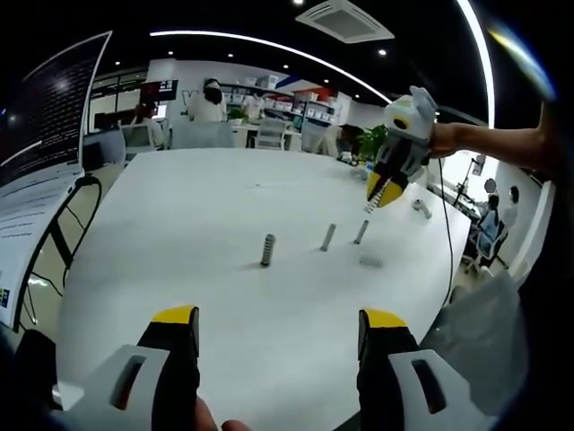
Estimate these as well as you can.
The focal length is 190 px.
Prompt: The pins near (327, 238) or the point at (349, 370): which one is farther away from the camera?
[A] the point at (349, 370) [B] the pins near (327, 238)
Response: B

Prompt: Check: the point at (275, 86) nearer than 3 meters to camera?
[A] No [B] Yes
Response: A

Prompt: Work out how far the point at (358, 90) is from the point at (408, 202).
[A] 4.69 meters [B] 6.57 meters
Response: B

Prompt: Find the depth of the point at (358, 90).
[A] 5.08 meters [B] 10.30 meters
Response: A

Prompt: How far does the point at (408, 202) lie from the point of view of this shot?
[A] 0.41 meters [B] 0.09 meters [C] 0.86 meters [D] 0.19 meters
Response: C

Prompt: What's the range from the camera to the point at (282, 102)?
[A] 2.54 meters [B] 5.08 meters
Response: B

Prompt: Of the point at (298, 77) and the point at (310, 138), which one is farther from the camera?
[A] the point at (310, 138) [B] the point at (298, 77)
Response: B

